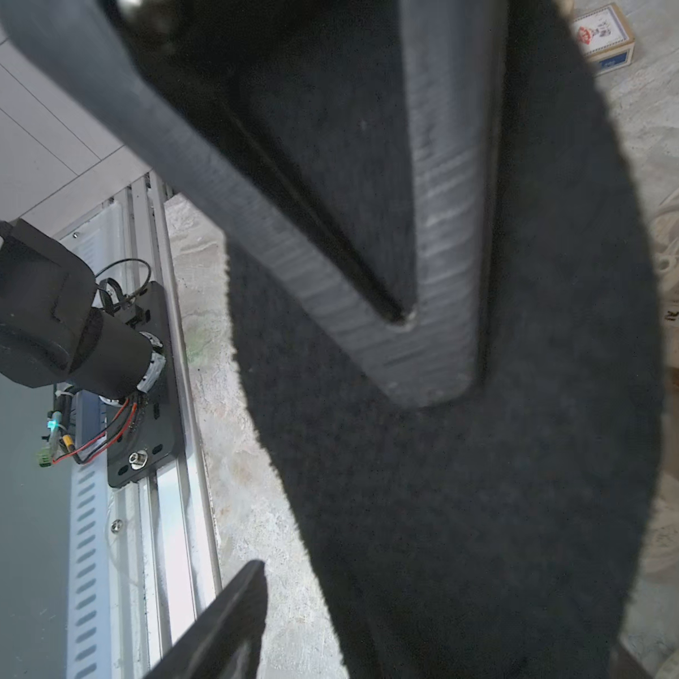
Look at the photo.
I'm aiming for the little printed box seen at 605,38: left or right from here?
Right.
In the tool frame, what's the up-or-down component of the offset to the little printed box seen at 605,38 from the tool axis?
17.4cm up.
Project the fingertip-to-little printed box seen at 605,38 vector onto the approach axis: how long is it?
35.8cm.
